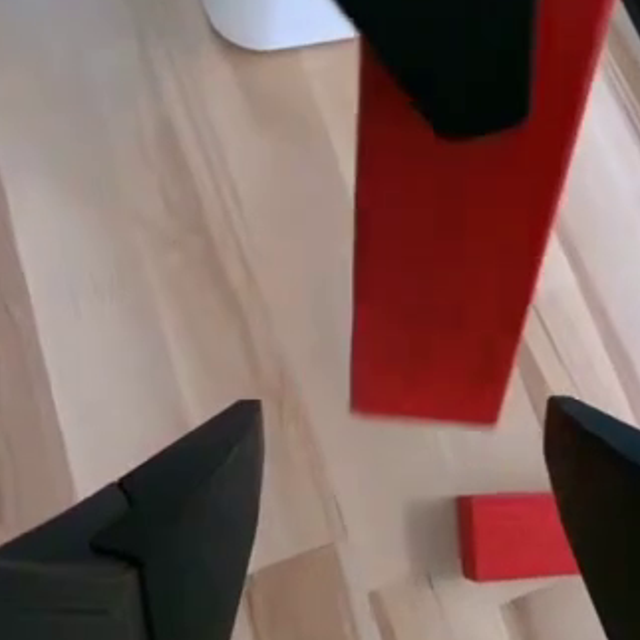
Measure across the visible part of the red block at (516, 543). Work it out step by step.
Physical size ≈ 3.0 cm
Edges: (513, 493), (519, 576)
Size in the image = √((519 − 513)² + (576 − 493)²) = 83 px
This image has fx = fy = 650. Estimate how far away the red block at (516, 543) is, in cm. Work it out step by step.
Depth = focal length × physical size ÷ size in the image = 650 × 3.0 ÷ 83 = 23.5 cm
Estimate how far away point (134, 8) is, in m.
0.287
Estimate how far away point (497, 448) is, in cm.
26.5
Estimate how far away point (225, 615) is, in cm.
8.6
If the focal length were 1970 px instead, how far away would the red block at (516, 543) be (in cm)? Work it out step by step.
Depth = focal length × physical size ÷ size in the image = 1970 × 3.0 ÷ 83 = 71.2 cm
